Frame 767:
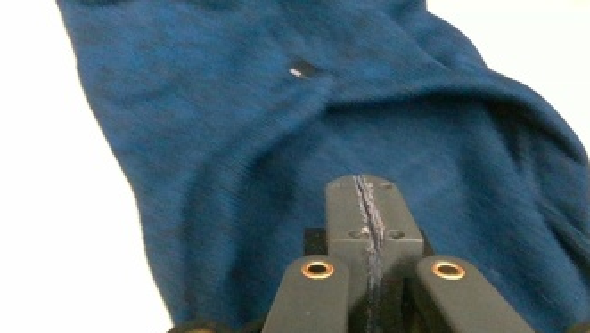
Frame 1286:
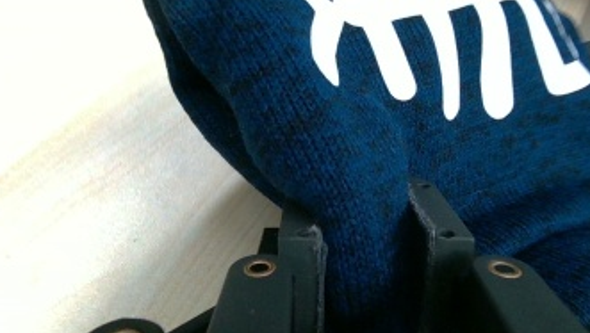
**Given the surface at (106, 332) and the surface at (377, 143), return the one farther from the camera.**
The surface at (377, 143).

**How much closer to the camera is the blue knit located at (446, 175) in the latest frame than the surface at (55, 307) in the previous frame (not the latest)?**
40 mm.

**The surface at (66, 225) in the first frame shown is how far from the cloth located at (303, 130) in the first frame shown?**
Roughly 113 mm.

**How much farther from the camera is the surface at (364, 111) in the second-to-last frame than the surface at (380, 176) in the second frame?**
108 mm.

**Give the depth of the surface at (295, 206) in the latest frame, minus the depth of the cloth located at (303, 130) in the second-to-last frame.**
-98 mm.

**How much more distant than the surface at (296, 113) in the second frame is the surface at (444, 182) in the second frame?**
Roughly 38 mm.

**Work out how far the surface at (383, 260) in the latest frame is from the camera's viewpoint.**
Roughly 83 mm.

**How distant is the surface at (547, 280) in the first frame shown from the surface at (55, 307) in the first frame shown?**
Roughly 210 mm.

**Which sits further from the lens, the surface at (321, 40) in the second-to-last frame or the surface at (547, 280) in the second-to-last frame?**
The surface at (321, 40) in the second-to-last frame.

